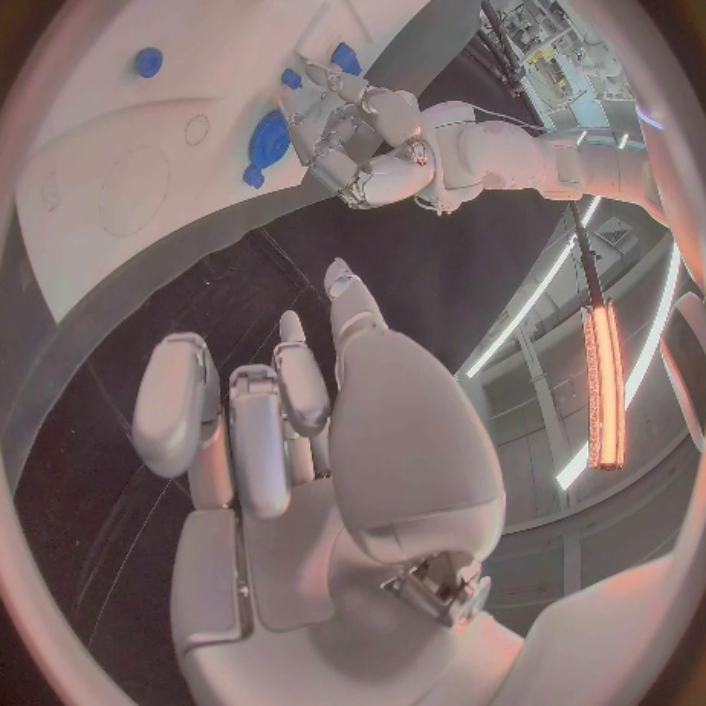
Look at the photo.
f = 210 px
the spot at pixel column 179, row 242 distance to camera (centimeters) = 17
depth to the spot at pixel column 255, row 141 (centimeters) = 16
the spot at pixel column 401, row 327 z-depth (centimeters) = 100
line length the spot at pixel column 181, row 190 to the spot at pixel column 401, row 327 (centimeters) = 96
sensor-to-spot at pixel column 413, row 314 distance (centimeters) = 97
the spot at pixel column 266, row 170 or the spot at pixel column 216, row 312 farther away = spot at pixel column 216, row 312
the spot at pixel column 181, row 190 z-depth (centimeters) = 13
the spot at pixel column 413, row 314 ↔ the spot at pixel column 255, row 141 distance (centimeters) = 90
